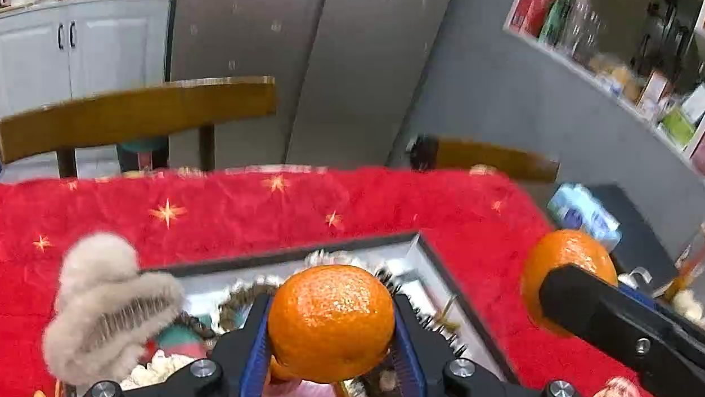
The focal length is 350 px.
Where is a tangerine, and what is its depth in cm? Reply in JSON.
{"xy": [330, 323], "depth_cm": 9.1}
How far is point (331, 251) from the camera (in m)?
0.285
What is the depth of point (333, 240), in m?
0.343
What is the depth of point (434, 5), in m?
1.006
